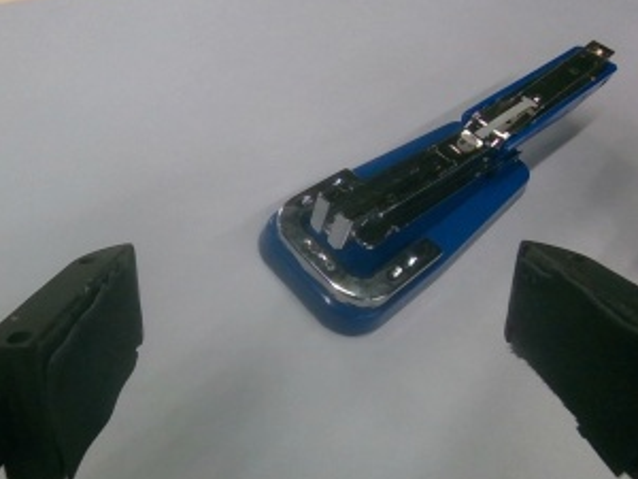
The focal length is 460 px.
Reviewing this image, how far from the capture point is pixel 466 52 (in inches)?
12.26

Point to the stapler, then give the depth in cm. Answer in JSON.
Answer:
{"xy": [422, 201], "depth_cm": 17.9}

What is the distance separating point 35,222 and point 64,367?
12.7 cm

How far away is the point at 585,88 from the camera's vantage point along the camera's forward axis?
240mm

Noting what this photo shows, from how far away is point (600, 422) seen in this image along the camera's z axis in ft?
0.25

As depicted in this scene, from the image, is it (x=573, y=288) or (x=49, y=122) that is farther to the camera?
(x=49, y=122)

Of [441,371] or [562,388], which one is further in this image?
[441,371]

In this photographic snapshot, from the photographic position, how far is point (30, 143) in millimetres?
189

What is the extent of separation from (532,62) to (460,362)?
23.9cm

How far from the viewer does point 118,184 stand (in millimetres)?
186

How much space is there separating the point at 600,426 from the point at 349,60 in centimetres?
24.5

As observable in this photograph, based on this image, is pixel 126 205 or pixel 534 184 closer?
pixel 126 205

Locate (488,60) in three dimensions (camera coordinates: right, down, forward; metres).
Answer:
(0.109, -0.117, 0.310)

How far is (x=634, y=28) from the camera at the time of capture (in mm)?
389

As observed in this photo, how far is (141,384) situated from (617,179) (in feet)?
0.84

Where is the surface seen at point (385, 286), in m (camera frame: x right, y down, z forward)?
(0.023, 0.016, 0.164)

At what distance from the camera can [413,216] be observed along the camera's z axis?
6.81 inches

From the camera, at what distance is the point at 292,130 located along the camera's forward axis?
8.99 inches
